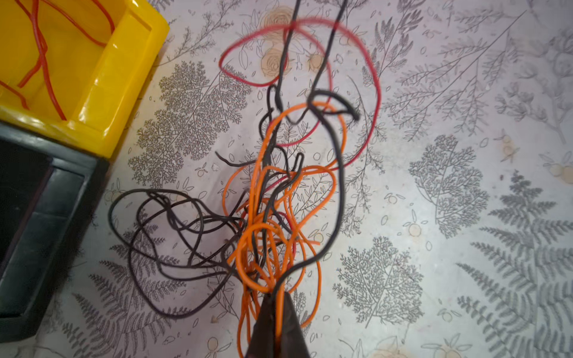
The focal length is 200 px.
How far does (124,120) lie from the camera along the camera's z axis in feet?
0.525

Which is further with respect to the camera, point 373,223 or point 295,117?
point 295,117

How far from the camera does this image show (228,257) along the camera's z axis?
15.8 centimetres

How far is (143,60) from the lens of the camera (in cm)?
16.3

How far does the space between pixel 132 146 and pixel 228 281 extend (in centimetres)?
14.3

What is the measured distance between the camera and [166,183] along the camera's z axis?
0.573ft

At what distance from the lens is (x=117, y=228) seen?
17.1 cm

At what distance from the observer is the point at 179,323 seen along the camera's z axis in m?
0.153

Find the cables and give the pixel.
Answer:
(263, 229)

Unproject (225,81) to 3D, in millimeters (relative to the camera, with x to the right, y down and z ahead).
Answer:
(-50, -93, 188)

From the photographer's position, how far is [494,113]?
0.534 ft

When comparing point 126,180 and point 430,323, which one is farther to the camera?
point 126,180

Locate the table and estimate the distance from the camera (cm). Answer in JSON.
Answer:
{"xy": [465, 108], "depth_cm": 16.5}

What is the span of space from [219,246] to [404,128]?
177 millimetres

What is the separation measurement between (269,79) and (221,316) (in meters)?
0.190

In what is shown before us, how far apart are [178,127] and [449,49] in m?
0.250

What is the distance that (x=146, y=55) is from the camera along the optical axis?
16.4 centimetres

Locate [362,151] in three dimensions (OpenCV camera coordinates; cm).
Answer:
(6.9, -2.8, 16.5)
